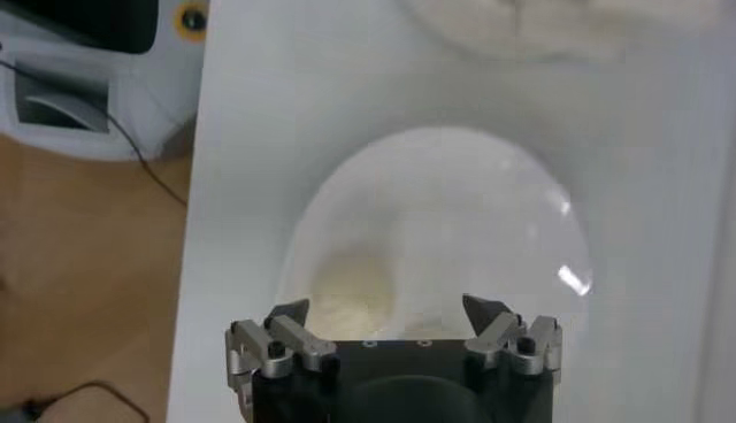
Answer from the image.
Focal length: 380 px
Question: What's the camera depth reading for the spot at x=444, y=292? Use a full sentence.
Answer: The spot at x=444, y=292 is at a depth of 15.0 inches.

Question: Which one is less deep in the scene, the spot at x=37, y=348 or the spot at x=381, y=259? Use a full sentence.
Answer: In the depth comparison of the spot at x=37, y=348 and the spot at x=381, y=259, the closer one is the spot at x=381, y=259.

Question: Find the depth of the spot at x=158, y=348. Use a full sentence.
Answer: From where the picture was taken, the spot at x=158, y=348 is about 40.6 inches away.

Question: What distance separates the plate at x=483, y=231 from the camera? Use a full sentence.
Answer: The plate at x=483, y=231 is at a depth of 15.1 inches.

Question: depth of the spot at x=600, y=206 relative to the spot at x=457, y=139, how much more
Use a full sentence.
Answer: The distance from the camera to the spot at x=600, y=206 exceeds that to the spot at x=457, y=139 by 2.2 inches.

Question: Give me the direct distance from the spot at x=381, y=259 to the plate at x=483, y=231. Use a full sentence.
Answer: The straight-line distance between the spot at x=381, y=259 and the plate at x=483, y=231 is 4.3 inches.

Question: How far away does the spot at x=570, y=99 sit from the point where this was shot? Use a full sentence.
Answer: In this image, the depth of the spot at x=570, y=99 is roughly 15.8 inches.

